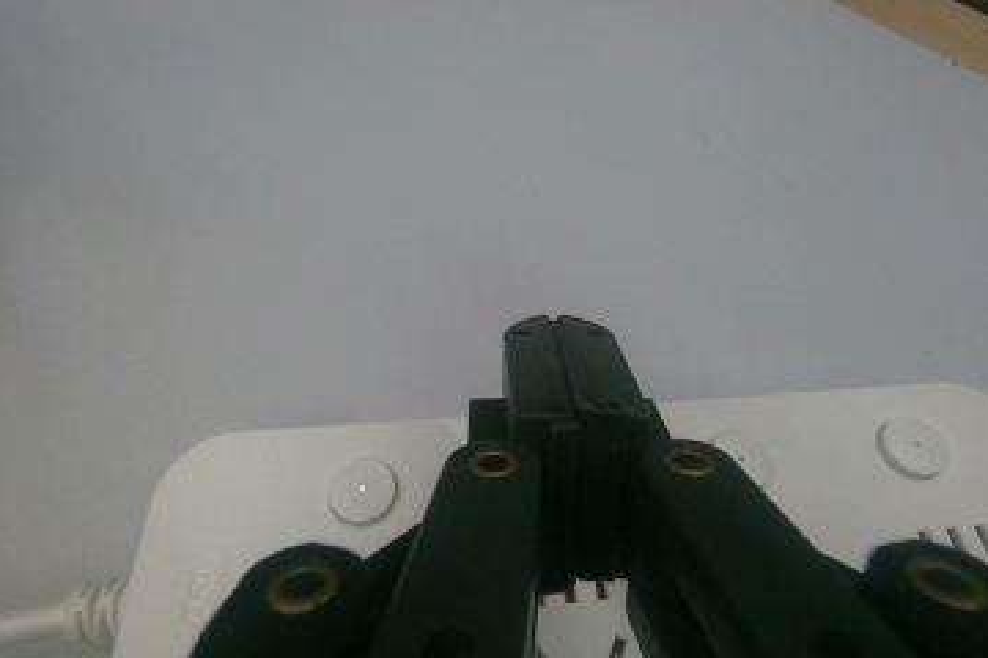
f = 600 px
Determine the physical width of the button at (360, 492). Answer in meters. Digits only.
0.014
